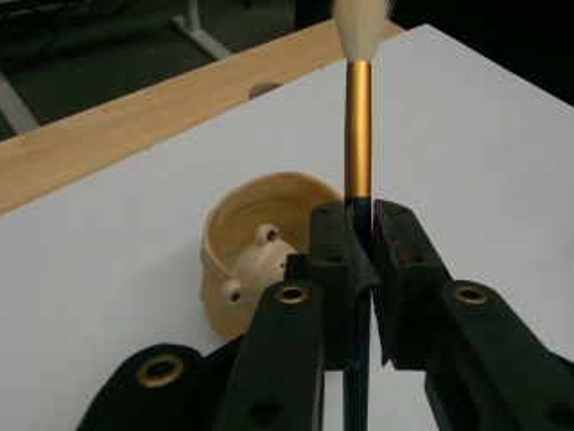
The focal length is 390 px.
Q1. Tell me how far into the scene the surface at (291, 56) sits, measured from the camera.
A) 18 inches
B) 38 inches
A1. A)

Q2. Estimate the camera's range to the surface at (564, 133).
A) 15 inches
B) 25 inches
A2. A)

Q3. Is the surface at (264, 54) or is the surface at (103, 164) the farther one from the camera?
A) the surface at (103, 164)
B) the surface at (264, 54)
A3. B)

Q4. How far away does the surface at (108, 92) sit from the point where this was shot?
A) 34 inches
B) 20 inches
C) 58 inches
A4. C)

